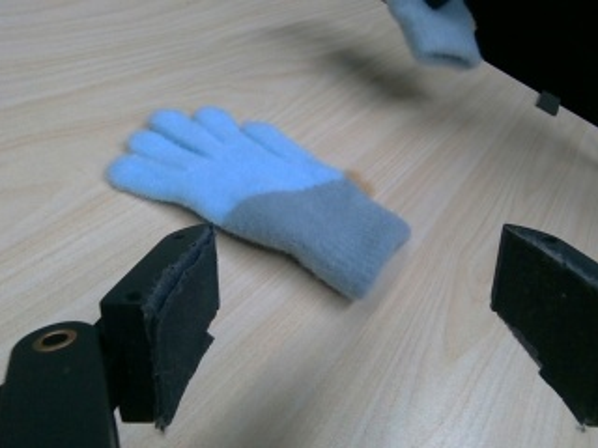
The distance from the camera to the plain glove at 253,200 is 0.171 m.
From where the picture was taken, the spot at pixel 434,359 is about 0.158 m away.
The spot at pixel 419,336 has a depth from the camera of 0.164 m.
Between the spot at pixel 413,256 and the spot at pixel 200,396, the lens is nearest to the spot at pixel 200,396.
